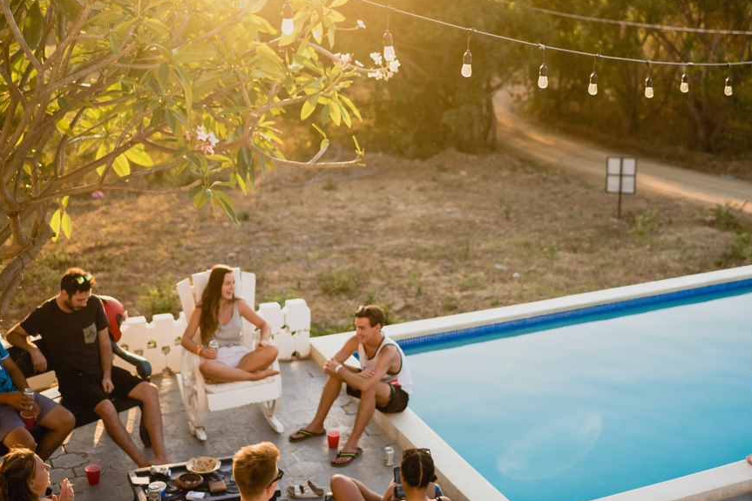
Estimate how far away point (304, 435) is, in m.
5.44
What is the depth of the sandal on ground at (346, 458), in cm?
513.7
